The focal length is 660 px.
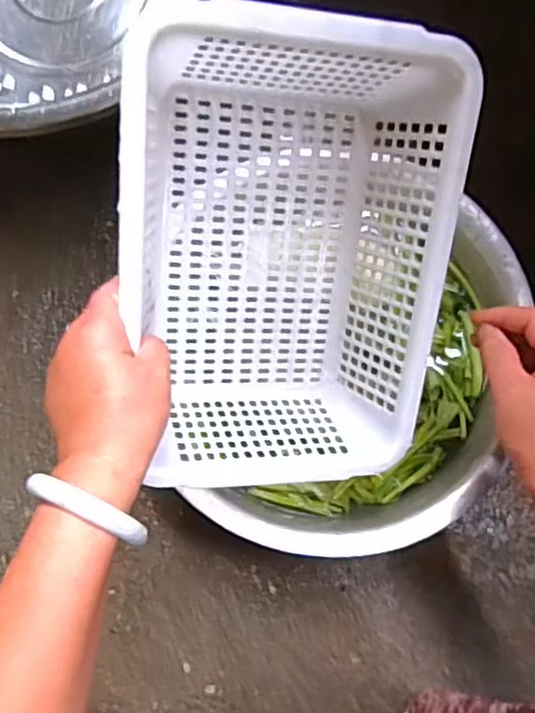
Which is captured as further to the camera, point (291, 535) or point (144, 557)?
point (144, 557)

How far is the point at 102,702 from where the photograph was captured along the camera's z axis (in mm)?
605

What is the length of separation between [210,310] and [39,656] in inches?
11.09

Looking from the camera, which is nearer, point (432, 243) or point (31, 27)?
point (432, 243)

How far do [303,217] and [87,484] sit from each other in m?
0.27

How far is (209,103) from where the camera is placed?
0.46 meters

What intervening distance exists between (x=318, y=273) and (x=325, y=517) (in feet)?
0.73

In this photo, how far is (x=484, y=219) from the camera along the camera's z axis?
592 millimetres

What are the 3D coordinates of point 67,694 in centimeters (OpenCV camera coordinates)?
(-10.2, 17.3, 31.4)

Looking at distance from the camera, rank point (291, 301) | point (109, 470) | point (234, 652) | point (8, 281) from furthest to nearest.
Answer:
point (8, 281) → point (234, 652) → point (291, 301) → point (109, 470)

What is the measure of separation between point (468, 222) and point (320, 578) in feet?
1.17

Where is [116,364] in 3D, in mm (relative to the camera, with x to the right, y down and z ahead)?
(-87, 6, 374)

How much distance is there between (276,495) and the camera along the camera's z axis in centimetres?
58.7

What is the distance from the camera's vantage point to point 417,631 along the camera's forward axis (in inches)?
24.31

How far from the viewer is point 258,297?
52.1 centimetres

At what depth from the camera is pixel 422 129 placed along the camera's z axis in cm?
45.9

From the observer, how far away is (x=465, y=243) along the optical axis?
0.60 m

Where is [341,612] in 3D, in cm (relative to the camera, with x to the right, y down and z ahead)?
(7.2, 25.3, 62.3)

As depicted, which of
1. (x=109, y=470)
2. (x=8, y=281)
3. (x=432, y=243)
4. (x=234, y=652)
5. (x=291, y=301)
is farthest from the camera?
(x=8, y=281)

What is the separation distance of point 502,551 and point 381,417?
0.23 m

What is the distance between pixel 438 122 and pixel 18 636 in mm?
398

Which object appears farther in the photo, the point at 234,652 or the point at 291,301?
the point at 234,652

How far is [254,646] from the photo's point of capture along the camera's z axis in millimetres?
615
